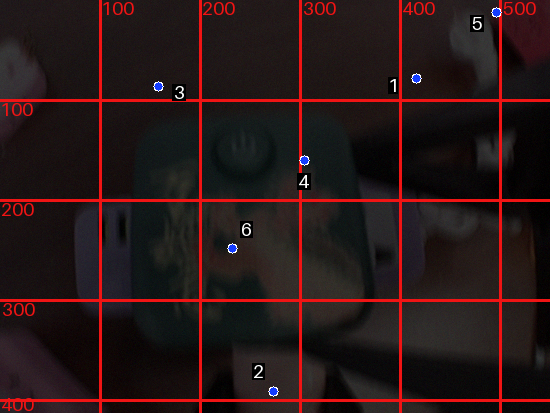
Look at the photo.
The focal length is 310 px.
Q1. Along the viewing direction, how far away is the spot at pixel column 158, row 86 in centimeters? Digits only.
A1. 17.0

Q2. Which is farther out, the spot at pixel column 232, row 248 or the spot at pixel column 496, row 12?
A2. spot at pixel column 496, row 12

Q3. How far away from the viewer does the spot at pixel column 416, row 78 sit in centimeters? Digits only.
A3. 19.0

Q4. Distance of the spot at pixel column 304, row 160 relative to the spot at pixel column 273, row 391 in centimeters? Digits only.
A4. 5.9

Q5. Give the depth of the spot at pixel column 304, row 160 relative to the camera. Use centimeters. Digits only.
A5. 7.3

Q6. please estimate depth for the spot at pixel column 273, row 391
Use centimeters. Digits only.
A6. 7.2

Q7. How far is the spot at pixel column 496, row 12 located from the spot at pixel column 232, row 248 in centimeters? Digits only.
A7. 28.6

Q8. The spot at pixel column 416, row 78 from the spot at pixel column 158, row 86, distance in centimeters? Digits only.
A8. 16.8

